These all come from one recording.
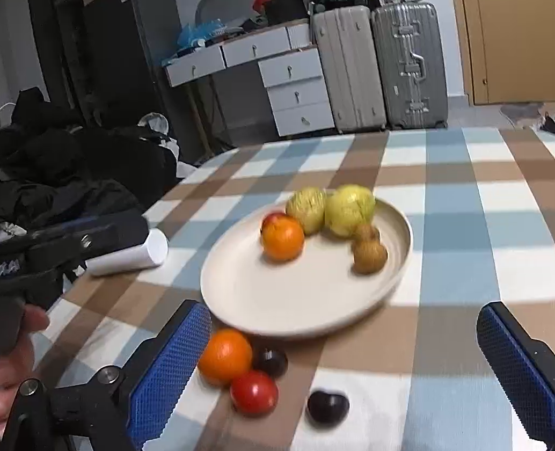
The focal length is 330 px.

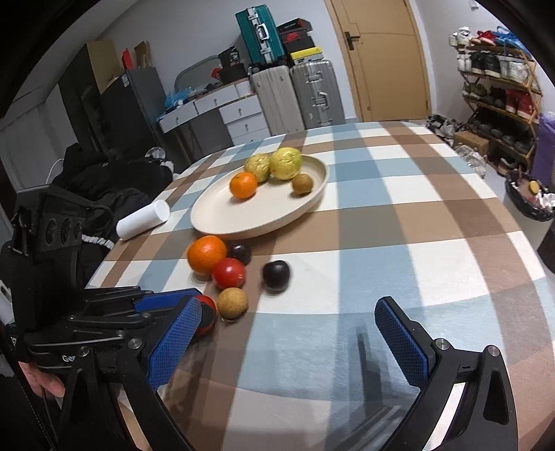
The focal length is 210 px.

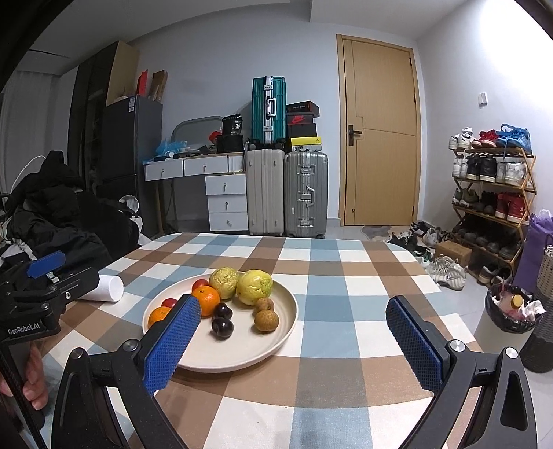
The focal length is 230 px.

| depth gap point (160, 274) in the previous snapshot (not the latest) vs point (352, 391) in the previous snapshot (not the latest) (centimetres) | 14 |
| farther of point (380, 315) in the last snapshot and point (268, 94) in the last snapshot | point (268, 94) in the last snapshot |
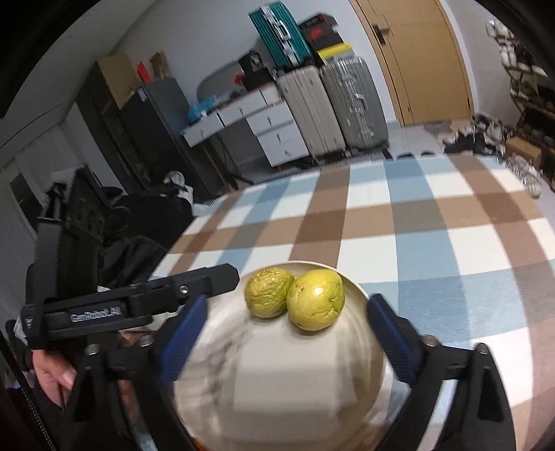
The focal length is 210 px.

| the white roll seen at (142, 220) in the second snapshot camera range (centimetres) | 33 |
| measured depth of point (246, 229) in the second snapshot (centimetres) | 21 |
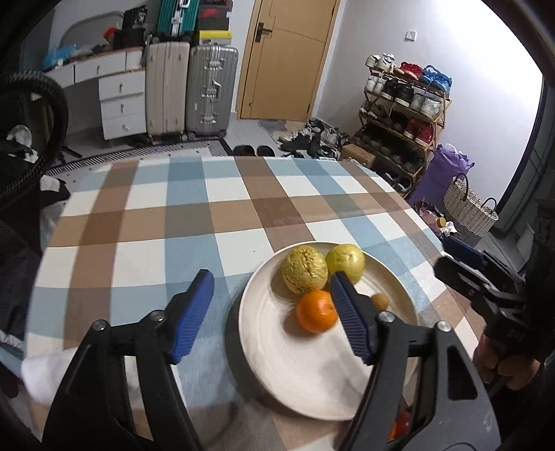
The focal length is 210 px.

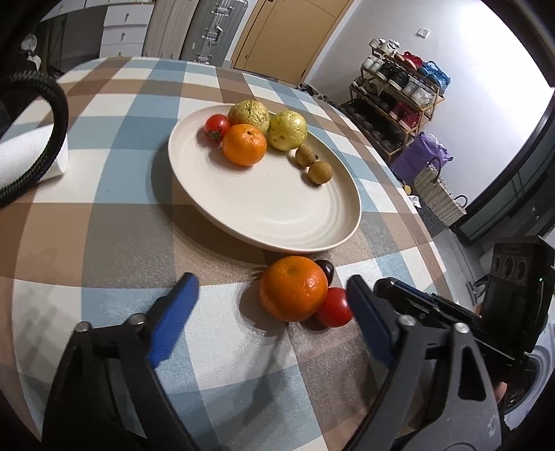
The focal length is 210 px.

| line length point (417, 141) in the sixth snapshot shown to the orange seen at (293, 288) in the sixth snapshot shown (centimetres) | 150 |
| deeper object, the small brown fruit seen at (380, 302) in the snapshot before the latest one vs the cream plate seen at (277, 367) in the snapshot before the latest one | small brown fruit |
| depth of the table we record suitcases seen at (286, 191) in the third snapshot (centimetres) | 181 |
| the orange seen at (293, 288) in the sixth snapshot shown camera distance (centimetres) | 11 |
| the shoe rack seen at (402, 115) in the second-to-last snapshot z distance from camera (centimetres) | 126 |
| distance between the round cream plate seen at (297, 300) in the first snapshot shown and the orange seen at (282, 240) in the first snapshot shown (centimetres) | 6 |
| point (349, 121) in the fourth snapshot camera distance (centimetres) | 134 |
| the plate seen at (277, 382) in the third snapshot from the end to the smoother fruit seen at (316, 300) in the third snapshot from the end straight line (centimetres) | 8 |
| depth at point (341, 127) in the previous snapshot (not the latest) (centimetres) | 211 |
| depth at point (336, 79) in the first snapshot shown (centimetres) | 166 |
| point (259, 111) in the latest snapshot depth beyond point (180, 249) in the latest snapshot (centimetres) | 7 |
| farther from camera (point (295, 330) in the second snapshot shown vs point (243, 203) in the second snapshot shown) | point (243, 203) in the second snapshot shown |
